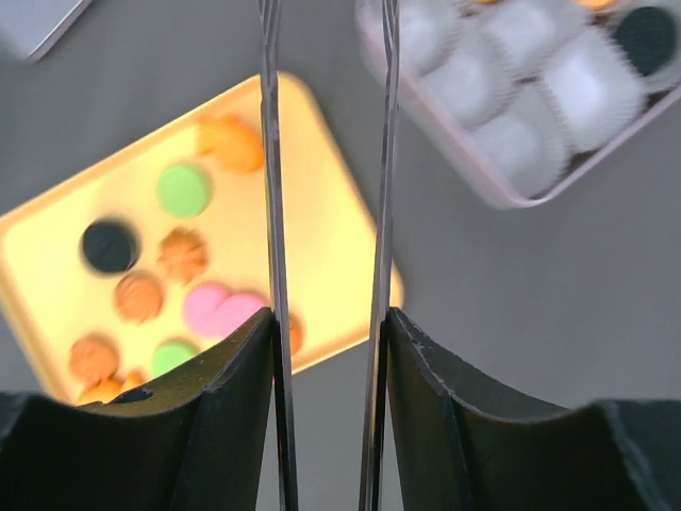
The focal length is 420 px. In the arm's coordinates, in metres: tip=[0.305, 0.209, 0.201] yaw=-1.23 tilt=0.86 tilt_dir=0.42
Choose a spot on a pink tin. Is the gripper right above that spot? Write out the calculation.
Pink tin: pixel (500, 138)
Going straight down, the gripper lands at: (352, 280)
Offset right in the picture ~ 0.104 m
Offset up in the picture ~ 0.103 m
Picture right, in the arm's axes = (cos(yaw), sin(yaw)) = (cos(-1.23), sin(-1.23)) = (0.334, -0.942)
Picture up, in the arm's axes = (-sin(yaw), cos(yaw)) = (0.942, 0.334)
Move = offset right * picture right + offset up * picture up = 0.104 * (0.334, -0.942) + 0.103 * (0.942, 0.334) = (0.132, -0.064) m
Target = tip + move = (0.305, 0.209) + (0.132, -0.064) = (0.437, 0.145) m
Distance to move = sqrt(0.132**2 + (-0.064)**2) = 0.147 m
Lined up (within 0.02 m)? 0.147 >= 0.02, so no
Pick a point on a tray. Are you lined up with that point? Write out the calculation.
Tray: pixel (319, 192)
Going straight down, the gripper lands at: (352, 280)
Offset right in the picture ~ -0.026 m
Offset up in the picture ~ 0.070 m
Picture right, in the arm's axes = (cos(yaw), sin(yaw)) = (cos(-1.23), sin(-1.23)) = (0.334, -0.942)
Picture up, in the arm's axes = (-sin(yaw), cos(yaw)) = (0.942, 0.334)
Move = offset right * picture right + offset up * picture up = -0.026 * (0.334, -0.942) + 0.070 * (0.942, 0.334) = (0.057, 0.048) m
Target = tip + move = (0.305, 0.209) + (0.057, 0.048) = (0.362, 0.257) m
Distance to move = sqrt(0.057**2 + 0.048**2) = 0.075 m
Lined up (within 0.02 m)? 0.075 >= 0.02, so no
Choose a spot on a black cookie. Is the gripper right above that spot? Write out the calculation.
Black cookie: pixel (646, 37)
Going straight down, the gripper lands at: (352, 280)
Offset right in the picture ~ 0.204 m
Offset up in the picture ~ 0.174 m
Picture right, in the arm's axes = (cos(yaw), sin(yaw)) = (cos(-1.23), sin(-1.23)) = (0.334, -0.942)
Picture up, in the arm's axes = (-sin(yaw), cos(yaw)) = (0.942, 0.334)
Move = offset right * picture right + offset up * picture up = 0.204 * (0.334, -0.942) + 0.174 * (0.942, 0.334) = (0.232, -0.134) m
Target = tip + move = (0.305, 0.209) + (0.232, -0.134) = (0.537, 0.075) m
Distance to move = sqrt(0.232**2 + (-0.134)**2) = 0.268 m
Lined up (within 0.02 m)? 0.268 >= 0.02, so no
